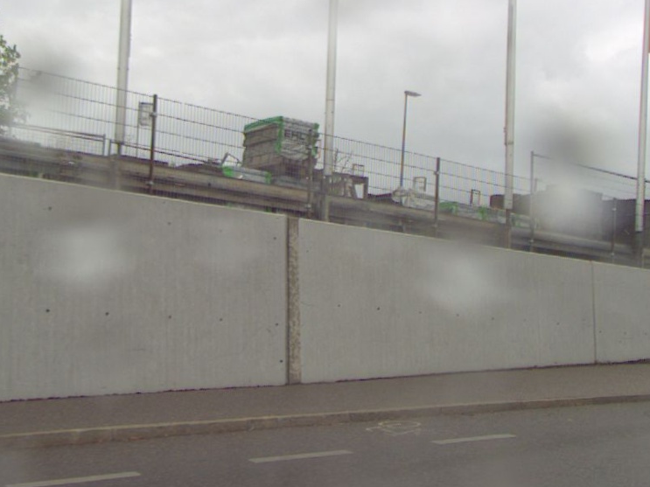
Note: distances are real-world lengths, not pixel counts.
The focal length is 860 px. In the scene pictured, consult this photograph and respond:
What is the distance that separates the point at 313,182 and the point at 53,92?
4363mm

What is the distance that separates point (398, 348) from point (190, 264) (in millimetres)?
3661

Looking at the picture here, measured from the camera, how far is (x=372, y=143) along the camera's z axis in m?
13.1

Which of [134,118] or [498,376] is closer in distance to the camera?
[134,118]

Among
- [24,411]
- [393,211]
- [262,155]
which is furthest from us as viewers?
[393,211]

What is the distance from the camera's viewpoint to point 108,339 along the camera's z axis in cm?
952

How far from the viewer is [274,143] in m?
12.4

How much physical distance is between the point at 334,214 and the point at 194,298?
3360 mm

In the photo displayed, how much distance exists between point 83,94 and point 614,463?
21.9 feet

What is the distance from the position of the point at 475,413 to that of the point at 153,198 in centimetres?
434

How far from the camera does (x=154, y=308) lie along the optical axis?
9.96m

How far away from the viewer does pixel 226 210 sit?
1084 centimetres

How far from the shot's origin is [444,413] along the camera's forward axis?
920 cm

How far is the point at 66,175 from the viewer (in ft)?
30.9

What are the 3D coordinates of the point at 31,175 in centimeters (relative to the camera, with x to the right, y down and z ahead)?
(-320, -72, 912)

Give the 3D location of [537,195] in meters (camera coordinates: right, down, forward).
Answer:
(3.73, -0.80, 16.06)

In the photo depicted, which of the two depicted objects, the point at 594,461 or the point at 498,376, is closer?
the point at 594,461

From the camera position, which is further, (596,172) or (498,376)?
(596,172)

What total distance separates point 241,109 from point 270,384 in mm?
3450

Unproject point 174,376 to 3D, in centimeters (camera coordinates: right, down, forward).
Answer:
(-178, 151, 999)

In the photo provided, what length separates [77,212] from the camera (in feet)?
30.9

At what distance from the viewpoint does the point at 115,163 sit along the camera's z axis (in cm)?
1042

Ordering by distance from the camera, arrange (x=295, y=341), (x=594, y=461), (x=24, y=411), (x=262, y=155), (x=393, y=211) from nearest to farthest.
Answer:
(x=594, y=461) < (x=24, y=411) < (x=295, y=341) < (x=262, y=155) < (x=393, y=211)
